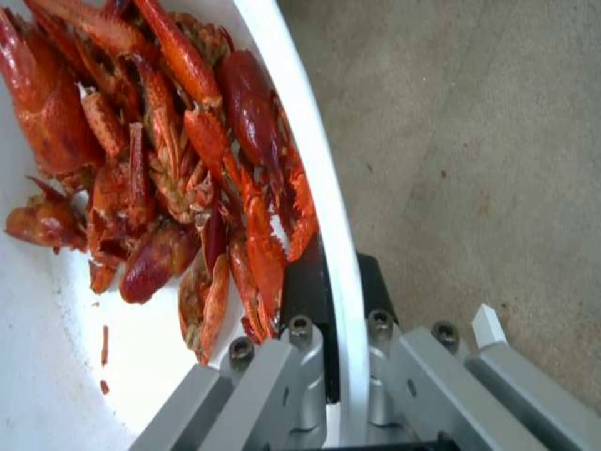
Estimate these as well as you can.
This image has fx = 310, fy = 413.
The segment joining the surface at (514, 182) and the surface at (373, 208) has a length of 30 centimetres.
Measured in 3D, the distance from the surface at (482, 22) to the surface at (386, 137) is 25 centimetres.
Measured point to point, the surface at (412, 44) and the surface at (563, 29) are 29 centimetres apart.
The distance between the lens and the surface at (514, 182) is 66 centimetres.
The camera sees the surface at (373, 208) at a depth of 72 centimetres.
